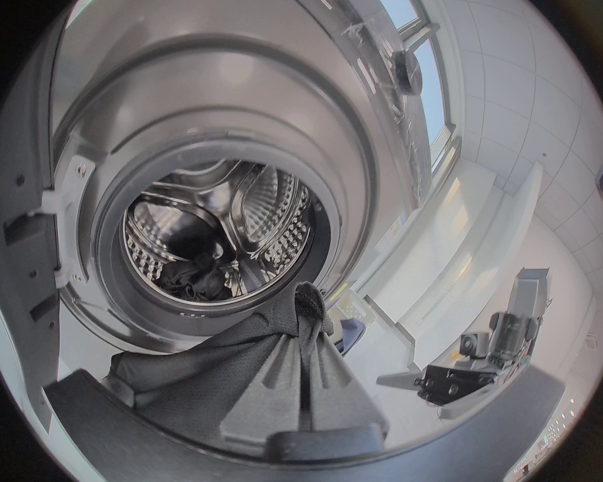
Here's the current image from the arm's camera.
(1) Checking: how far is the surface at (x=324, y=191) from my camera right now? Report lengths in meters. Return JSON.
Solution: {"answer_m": 0.180}
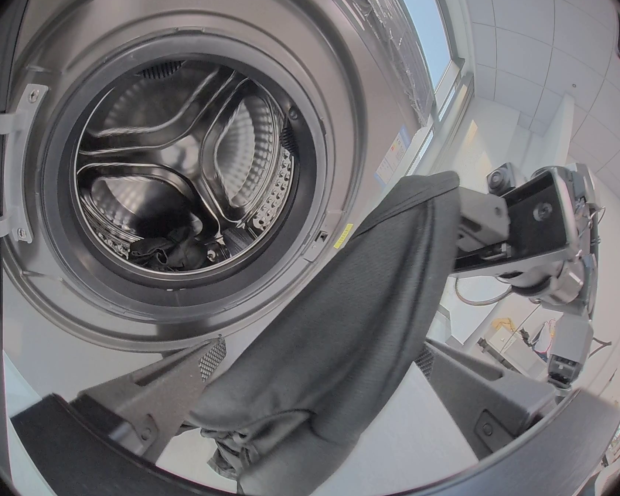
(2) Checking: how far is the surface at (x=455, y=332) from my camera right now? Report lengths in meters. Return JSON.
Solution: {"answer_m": 1.356}
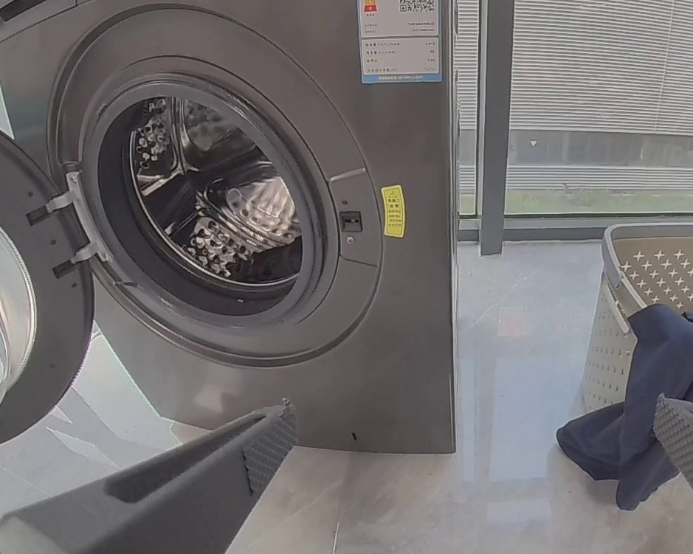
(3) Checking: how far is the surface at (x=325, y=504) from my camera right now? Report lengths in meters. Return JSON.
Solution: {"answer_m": 0.621}
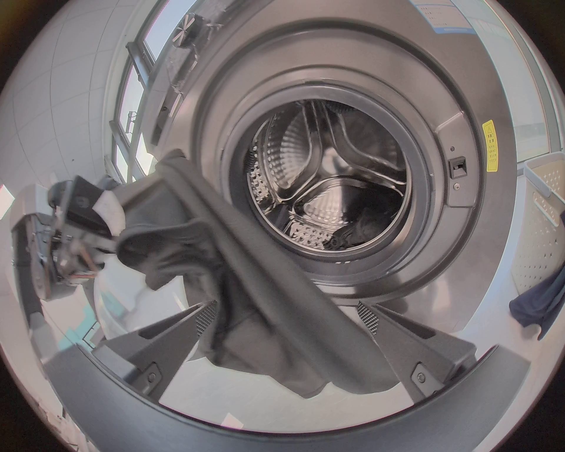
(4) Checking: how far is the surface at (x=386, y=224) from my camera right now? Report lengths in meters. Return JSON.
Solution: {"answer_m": 0.340}
